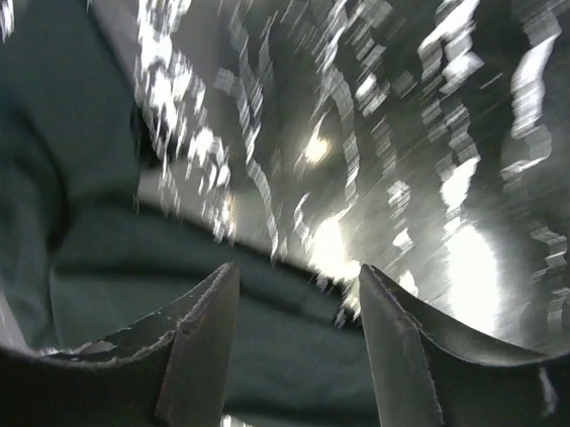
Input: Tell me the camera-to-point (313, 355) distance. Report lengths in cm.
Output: 31.4
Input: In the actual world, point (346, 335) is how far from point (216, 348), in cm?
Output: 20.4
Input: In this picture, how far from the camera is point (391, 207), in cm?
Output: 26.7
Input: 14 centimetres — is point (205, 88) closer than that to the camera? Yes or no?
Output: no
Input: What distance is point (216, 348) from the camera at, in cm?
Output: 11.1
